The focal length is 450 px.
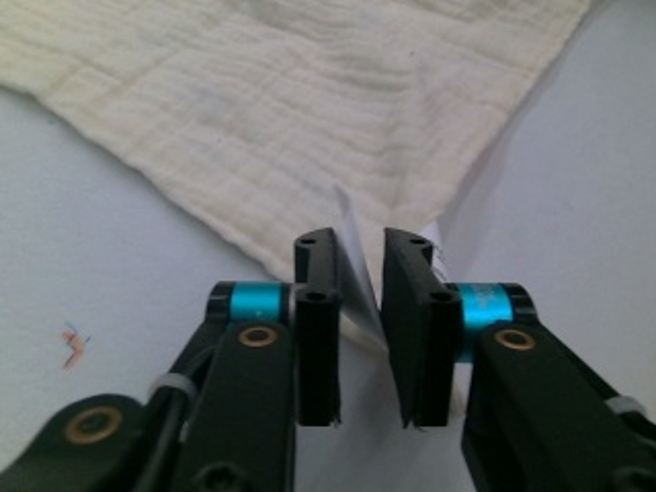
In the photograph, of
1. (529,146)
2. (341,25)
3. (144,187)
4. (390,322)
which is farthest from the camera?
(341,25)

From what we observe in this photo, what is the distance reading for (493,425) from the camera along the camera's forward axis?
7.0 cm

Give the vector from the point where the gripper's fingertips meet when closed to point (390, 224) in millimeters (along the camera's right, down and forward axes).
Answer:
(15, -15, 38)

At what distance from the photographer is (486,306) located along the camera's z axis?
3.14 inches

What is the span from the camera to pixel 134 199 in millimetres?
150

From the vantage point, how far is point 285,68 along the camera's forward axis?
192mm

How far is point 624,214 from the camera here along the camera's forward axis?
0.535 feet

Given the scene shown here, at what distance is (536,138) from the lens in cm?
18.0

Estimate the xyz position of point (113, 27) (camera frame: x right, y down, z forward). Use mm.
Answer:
(-98, -100, 200)

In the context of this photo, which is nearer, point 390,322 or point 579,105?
point 390,322

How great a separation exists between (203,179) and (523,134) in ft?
0.42

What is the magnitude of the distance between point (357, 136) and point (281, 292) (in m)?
0.10

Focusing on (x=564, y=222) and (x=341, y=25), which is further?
(x=341, y=25)

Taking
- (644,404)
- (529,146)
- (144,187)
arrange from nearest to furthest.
(644,404) < (144,187) < (529,146)

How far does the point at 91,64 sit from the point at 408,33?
0.14 meters

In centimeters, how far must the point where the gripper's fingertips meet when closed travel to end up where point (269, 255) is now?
3.8

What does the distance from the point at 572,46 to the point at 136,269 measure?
22.0 centimetres

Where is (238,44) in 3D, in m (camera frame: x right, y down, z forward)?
(-0.040, -0.091, 0.199)

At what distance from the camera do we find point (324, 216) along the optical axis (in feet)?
0.50

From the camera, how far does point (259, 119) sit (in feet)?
0.57

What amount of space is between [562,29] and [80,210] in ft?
0.77

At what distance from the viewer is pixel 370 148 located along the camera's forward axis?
17.0 cm

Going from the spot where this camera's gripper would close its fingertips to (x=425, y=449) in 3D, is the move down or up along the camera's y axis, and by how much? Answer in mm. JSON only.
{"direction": "down", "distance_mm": 45}

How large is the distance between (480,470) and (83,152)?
16.0 centimetres

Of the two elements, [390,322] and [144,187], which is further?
[144,187]

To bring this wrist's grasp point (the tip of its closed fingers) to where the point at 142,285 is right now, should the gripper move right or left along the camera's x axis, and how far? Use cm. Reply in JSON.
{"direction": "left", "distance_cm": 6.3}

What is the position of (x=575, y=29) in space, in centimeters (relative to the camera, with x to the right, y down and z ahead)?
(12.3, -10.8, 22.3)
